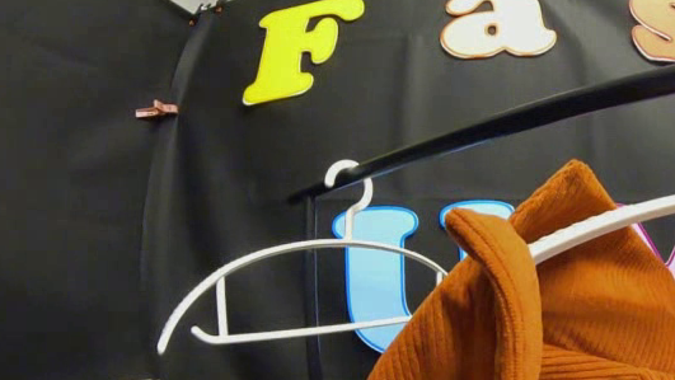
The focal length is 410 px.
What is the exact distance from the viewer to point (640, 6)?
62.9 cm

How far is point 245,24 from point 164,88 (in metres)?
0.304

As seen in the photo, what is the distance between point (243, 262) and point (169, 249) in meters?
0.698

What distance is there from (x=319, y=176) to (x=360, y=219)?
0.151 m

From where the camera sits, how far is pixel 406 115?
0.807 m

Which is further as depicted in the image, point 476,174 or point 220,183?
point 220,183

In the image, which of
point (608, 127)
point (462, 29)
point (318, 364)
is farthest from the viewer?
point (462, 29)

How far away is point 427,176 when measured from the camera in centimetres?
75.5

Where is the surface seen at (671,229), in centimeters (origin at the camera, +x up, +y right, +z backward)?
(-5.8, 56.4, -52.0)

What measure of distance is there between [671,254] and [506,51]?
1.845 ft

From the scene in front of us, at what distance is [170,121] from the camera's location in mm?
1068

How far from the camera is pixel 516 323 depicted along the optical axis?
0.303ft

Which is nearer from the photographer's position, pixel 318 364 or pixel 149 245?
pixel 318 364

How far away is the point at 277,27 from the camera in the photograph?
1.018 m

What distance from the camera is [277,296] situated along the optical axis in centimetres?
81.8

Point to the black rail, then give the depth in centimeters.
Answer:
[606, 99], 18.5 centimeters

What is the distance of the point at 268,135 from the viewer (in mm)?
927

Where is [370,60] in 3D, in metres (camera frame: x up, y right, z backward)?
(0.330, 0.058, -0.873)
